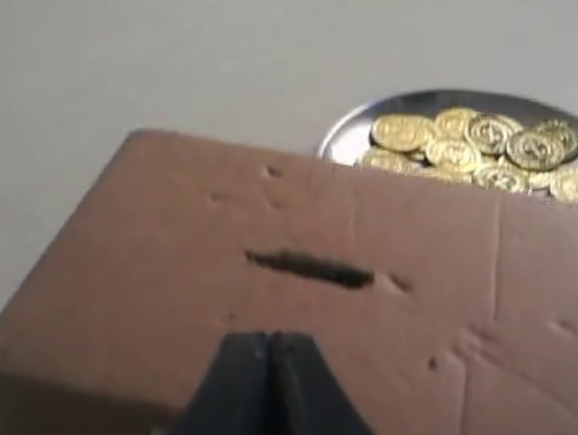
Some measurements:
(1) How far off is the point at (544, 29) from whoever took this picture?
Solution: About 62 centimetres.
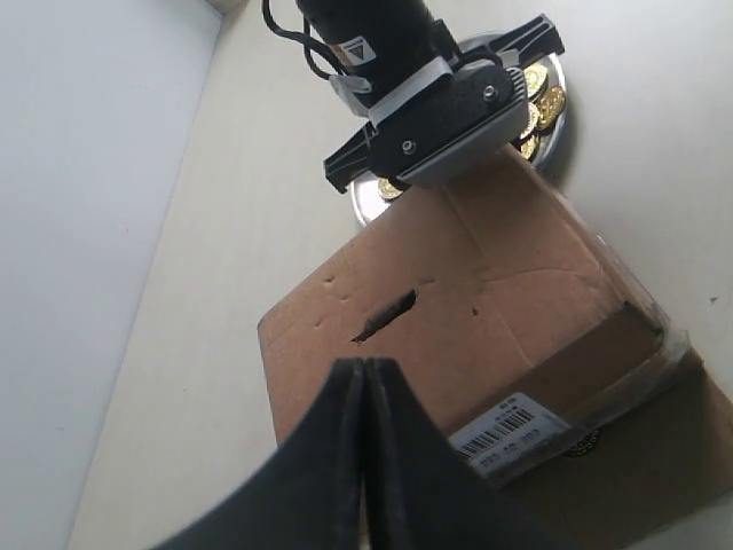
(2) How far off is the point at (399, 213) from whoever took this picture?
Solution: About 32 centimetres.
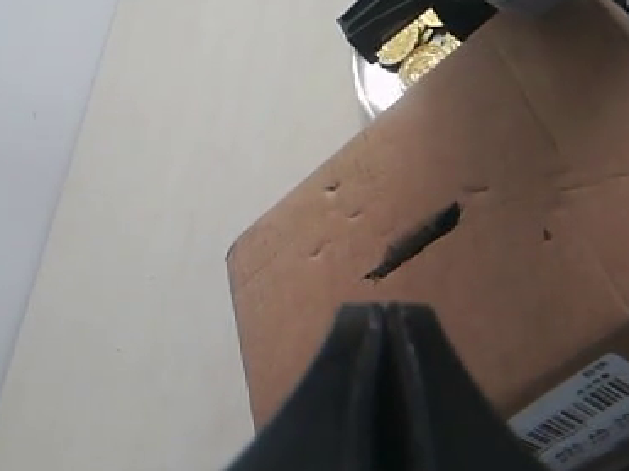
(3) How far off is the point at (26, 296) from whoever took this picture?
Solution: About 72 centimetres.
